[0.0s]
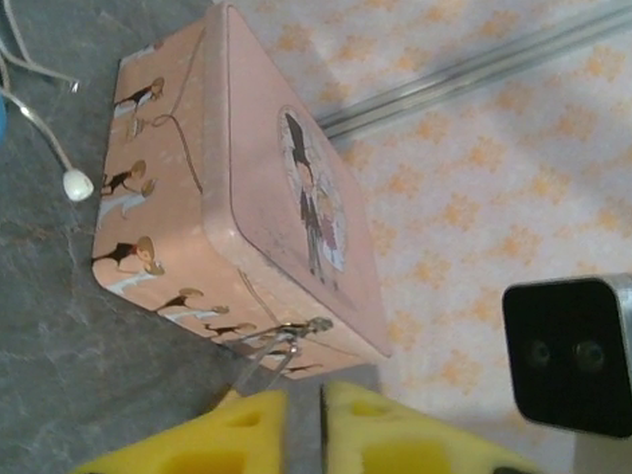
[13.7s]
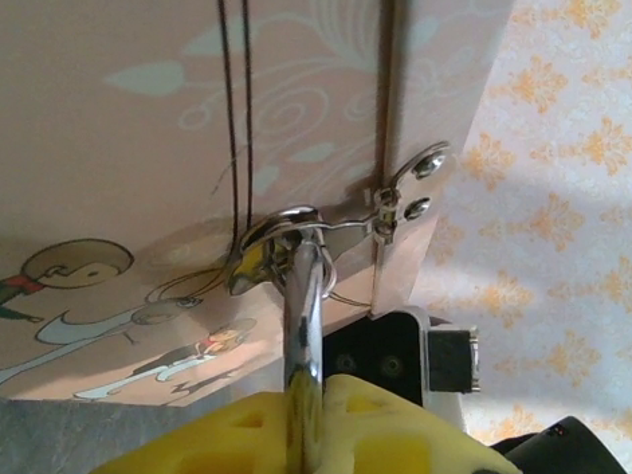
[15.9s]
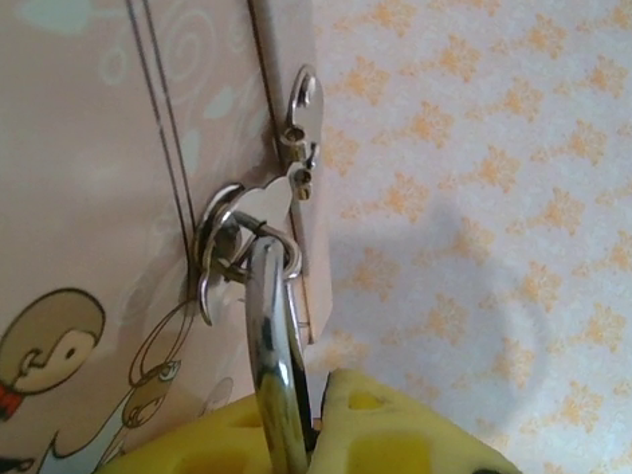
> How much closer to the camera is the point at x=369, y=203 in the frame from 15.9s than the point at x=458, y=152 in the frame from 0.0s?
19.4 cm
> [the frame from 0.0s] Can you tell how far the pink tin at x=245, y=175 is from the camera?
Around 26.6 cm
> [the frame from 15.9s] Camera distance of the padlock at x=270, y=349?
Around 7.1 cm
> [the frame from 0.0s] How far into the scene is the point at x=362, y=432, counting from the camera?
Around 7.3 cm
